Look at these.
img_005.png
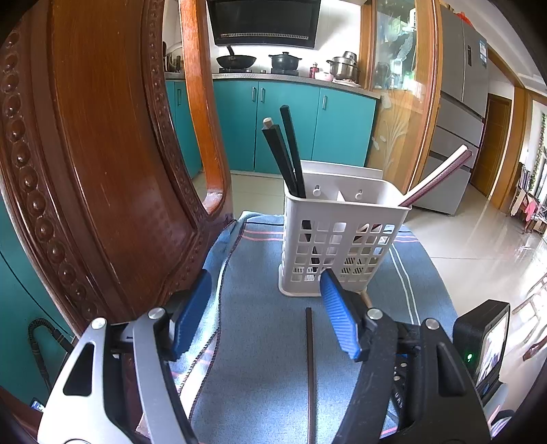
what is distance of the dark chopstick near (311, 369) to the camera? 18.5 centimetres
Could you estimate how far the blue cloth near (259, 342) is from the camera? 21.1 centimetres
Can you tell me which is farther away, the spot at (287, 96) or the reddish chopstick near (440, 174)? The spot at (287, 96)
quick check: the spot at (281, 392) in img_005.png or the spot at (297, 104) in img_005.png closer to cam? The spot at (281, 392) in img_005.png
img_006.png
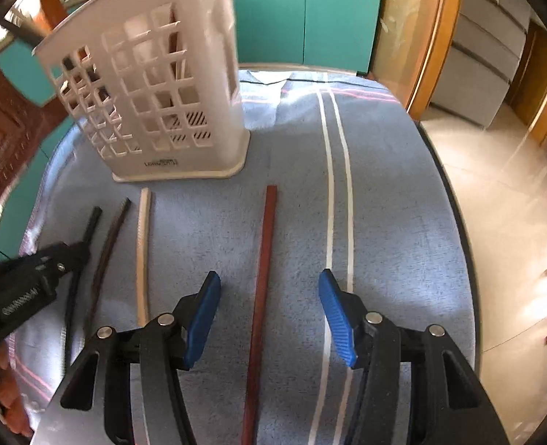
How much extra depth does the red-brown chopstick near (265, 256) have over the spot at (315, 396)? 4.1 centimetres
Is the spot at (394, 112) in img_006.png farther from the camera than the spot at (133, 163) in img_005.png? Yep
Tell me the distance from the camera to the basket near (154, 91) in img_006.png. 10.2 centimetres
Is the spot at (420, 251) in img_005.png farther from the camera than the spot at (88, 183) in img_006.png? Yep
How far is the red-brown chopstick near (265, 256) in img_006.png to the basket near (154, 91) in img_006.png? 11.9 centimetres
